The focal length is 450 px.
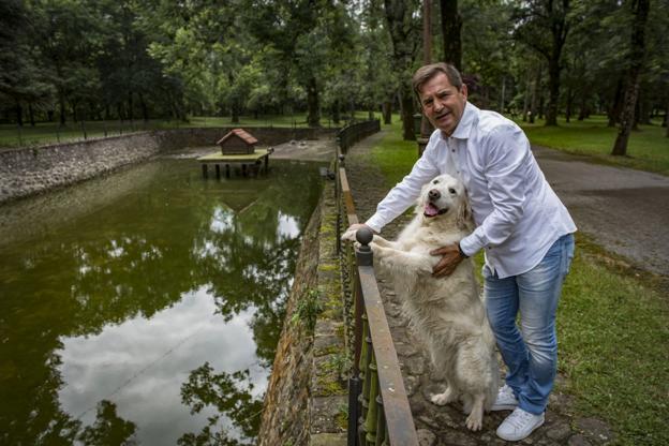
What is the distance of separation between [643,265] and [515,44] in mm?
31507

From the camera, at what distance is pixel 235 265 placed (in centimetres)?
1308

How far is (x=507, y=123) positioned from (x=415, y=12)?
1043 inches

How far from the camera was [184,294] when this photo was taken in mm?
11250

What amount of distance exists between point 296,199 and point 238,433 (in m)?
15.1

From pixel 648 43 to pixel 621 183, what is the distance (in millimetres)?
10033

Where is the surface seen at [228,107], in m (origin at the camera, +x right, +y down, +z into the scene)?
(-16.37, -17.86, 69.31)

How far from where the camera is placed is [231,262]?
13.3 m

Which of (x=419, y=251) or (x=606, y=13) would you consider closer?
(x=419, y=251)

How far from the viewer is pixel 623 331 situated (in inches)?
193

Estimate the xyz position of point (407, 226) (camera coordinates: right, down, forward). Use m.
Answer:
(0.53, 0.03, 3.22)

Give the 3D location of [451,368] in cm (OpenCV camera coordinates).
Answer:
(84, 104, 321)

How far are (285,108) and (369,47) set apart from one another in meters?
42.8

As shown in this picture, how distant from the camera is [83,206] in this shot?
2008cm

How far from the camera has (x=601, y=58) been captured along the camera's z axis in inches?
1259

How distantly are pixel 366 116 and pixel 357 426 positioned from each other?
70170 mm

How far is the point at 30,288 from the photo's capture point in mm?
11273

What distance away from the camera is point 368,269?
2.56 meters

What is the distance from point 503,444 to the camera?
10.5ft

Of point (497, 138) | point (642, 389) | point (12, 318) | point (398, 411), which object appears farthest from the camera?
point (12, 318)

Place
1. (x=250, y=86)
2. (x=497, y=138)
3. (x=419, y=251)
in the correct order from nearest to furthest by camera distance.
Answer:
(x=497, y=138)
(x=419, y=251)
(x=250, y=86)

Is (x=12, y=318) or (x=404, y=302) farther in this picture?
(x=12, y=318)
